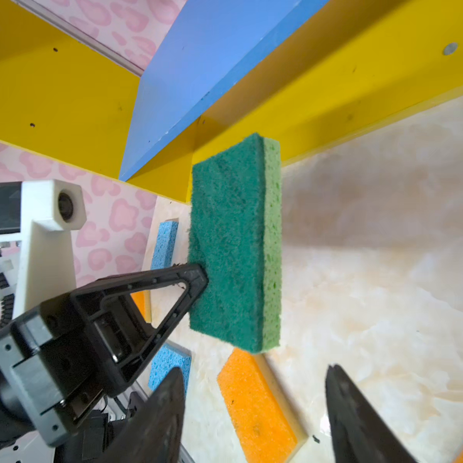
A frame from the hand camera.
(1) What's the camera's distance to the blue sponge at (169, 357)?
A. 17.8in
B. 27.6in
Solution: A
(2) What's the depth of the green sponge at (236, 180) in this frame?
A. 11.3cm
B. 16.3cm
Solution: B
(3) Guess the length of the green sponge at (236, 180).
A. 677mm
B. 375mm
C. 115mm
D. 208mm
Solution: C
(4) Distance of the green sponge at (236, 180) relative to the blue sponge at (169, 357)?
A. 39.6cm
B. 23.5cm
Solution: A
